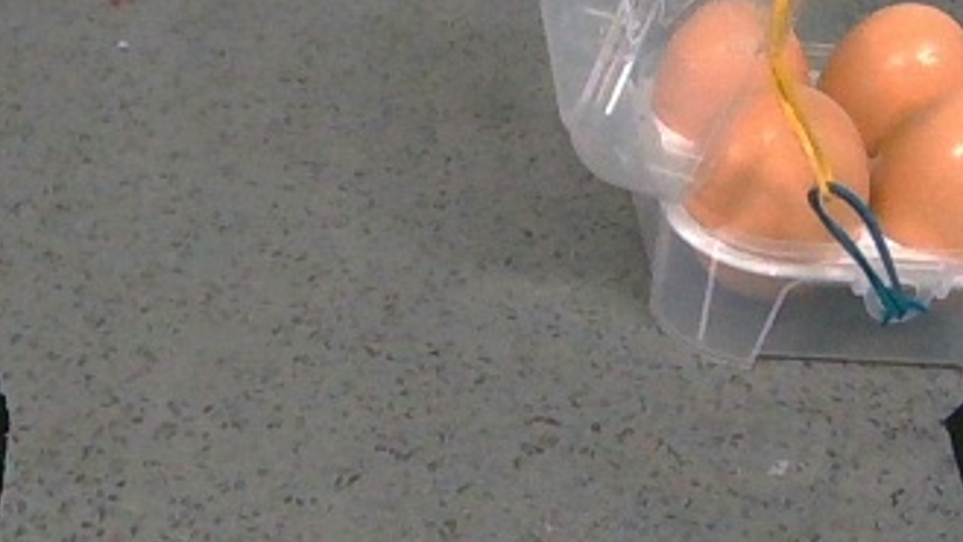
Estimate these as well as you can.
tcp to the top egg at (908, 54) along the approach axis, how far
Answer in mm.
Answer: Moving straight along its axis, the tool tip reaches the level of the top egg at (908, 54) after 194 mm.
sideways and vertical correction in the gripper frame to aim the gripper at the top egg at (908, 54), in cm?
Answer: The in-plane displacement from the gripper axis to the top egg at (908, 54) amounts to 12.8 cm to the right and 5.8 cm down.
